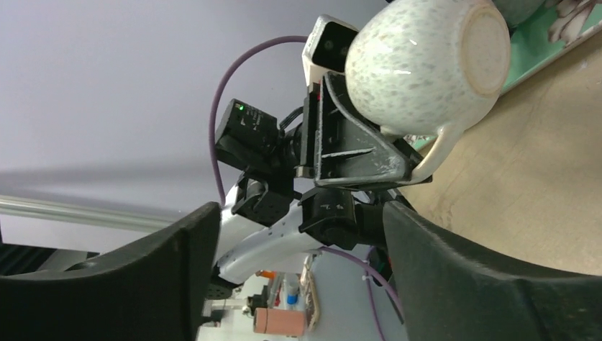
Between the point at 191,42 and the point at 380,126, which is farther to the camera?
the point at 191,42

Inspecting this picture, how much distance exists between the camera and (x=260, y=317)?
83.4 centimetres

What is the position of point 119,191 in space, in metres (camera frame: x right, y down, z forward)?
(-0.427, 0.050, 0.737)

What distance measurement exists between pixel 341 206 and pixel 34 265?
363.4cm

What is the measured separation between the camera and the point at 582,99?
0.254 m

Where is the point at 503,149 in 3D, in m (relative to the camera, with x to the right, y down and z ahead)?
(0.212, -0.021, 0.321)

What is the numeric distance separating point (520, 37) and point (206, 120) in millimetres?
568

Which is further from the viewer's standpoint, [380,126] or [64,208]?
[64,208]

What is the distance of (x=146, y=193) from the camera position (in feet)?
2.451

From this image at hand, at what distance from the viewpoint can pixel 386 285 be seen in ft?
1.330

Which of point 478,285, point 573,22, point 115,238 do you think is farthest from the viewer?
point 115,238

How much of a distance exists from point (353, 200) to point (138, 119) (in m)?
0.494

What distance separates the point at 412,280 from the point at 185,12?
2.110 ft

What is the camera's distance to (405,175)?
20.7cm

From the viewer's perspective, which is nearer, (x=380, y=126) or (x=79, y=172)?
(x=380, y=126)

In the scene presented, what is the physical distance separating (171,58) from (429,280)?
2.160 feet

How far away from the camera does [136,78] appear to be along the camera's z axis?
634 millimetres

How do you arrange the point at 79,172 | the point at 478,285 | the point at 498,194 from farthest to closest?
the point at 79,172, the point at 498,194, the point at 478,285

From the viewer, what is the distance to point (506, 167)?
12.39 inches

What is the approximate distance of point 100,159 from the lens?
0.699 meters

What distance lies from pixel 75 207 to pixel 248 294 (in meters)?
1.128

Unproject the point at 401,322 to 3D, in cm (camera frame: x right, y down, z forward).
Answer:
(14.2, 21.4, 43.1)

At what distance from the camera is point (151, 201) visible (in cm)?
75.6
